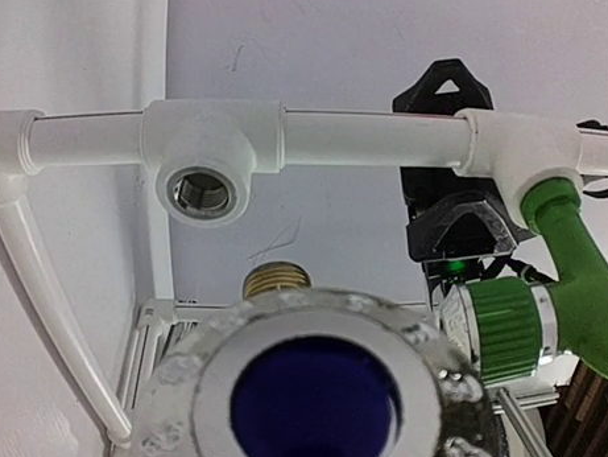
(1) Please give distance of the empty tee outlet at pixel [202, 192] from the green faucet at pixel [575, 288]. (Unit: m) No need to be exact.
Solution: approx. 0.15 m
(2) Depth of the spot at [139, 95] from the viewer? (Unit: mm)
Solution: approx. 516 mm
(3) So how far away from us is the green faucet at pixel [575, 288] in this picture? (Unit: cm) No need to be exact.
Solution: approx. 13 cm
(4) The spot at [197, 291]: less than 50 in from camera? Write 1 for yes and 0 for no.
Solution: 1
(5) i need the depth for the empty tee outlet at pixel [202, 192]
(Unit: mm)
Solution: approx. 177 mm
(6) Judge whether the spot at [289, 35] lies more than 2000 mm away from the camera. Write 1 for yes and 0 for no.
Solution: 0
